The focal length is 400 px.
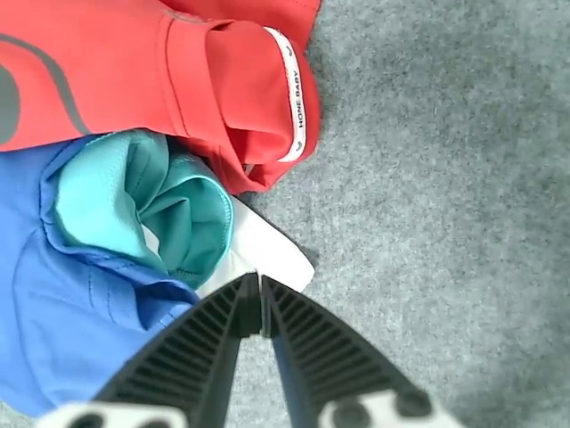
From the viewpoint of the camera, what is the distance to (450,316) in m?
0.246

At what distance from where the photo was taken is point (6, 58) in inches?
5.72

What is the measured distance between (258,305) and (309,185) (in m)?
0.136

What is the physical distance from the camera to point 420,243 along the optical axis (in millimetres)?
242

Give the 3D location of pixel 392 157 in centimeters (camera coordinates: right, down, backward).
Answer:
(6.4, -3.4, -23.7)

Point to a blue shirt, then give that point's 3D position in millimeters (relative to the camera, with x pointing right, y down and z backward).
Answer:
(62, 304), at (-91, 37, -167)

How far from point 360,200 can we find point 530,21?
131mm

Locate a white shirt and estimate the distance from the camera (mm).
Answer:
[263,254], 255 mm

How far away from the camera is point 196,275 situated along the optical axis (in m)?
0.238

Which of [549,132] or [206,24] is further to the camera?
[549,132]

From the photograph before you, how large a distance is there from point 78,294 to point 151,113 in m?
0.076

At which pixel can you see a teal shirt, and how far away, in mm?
(143, 205), 191 mm

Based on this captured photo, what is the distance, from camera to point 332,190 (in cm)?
24.5

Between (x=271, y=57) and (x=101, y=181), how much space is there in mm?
92

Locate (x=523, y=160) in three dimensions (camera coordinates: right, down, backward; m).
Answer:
(0.135, -0.030, -0.227)

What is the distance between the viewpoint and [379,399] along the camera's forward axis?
76 millimetres

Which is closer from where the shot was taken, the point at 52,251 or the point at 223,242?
the point at 52,251

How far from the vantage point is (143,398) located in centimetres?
7.9

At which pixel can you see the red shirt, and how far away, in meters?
[179,80], 0.157 meters

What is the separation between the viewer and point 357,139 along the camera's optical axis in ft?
0.780

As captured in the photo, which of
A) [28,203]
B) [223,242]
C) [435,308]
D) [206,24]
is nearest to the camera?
[28,203]
